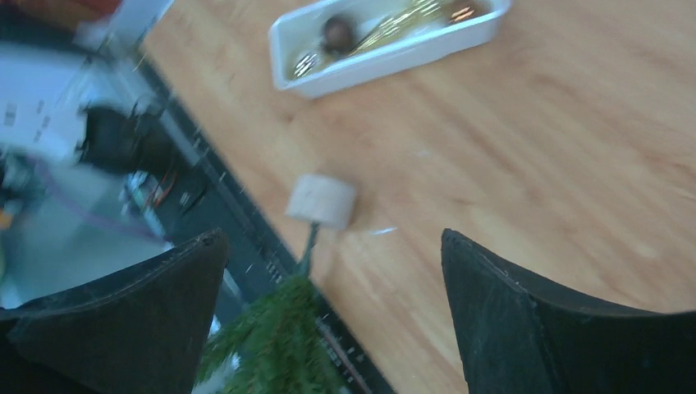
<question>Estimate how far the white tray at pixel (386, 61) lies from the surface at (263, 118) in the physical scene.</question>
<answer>Approx. 19.9cm</answer>
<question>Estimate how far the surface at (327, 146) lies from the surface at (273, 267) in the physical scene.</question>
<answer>Approx. 18.1cm</answer>
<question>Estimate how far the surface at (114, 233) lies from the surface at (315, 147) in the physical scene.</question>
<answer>Approx. 39.2cm</answer>
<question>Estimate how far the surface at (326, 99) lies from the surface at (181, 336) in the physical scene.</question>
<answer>Approx. 41.4cm</answer>
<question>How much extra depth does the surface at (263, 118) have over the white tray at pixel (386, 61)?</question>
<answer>Approx. 9.7cm</answer>
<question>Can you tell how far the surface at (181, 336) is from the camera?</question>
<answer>Approx. 10.9cm</answer>
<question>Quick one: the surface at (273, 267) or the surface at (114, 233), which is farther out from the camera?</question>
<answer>The surface at (114, 233)</answer>
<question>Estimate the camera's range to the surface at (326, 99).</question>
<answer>Approx. 48.4cm</answer>
